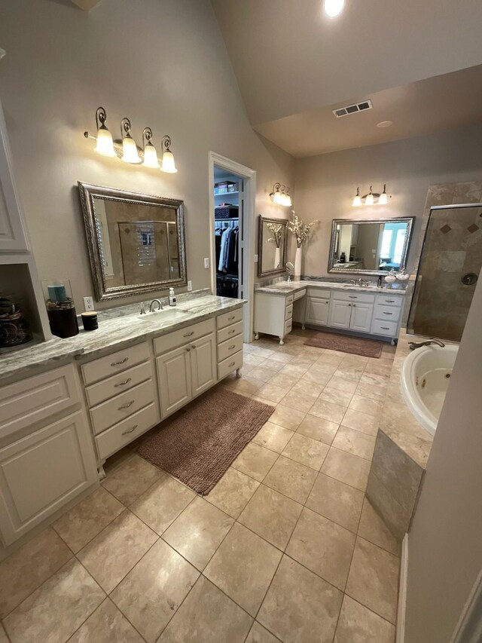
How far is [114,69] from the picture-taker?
1.81 meters

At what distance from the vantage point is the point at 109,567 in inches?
48.4

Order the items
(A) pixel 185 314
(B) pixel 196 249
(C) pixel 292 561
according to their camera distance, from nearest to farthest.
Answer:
(C) pixel 292 561
(A) pixel 185 314
(B) pixel 196 249

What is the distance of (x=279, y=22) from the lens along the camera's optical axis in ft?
7.11

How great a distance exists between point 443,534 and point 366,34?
3.18 metres

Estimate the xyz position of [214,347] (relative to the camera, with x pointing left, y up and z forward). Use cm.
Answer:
(25, -24, 242)

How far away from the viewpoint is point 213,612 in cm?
108

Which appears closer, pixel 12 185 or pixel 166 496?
pixel 12 185

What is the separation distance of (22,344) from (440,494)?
199cm

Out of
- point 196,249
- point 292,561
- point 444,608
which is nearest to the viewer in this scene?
point 444,608

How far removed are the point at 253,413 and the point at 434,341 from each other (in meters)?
1.77

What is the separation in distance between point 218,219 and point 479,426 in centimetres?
450

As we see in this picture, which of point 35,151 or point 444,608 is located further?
point 35,151

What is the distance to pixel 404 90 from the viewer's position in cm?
232

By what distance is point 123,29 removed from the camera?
1816 mm

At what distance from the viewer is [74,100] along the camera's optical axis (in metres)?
1.65

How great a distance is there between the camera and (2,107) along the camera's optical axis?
4.35 feet

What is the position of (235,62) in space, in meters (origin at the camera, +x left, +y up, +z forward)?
(0.06, 2.63, 2.66)

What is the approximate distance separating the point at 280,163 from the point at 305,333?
261cm

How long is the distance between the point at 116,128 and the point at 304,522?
9.25ft

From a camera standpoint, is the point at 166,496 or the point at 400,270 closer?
the point at 166,496

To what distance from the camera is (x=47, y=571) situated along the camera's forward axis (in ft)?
4.00

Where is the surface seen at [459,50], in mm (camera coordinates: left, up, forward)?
(-1638, 2037, 1964)
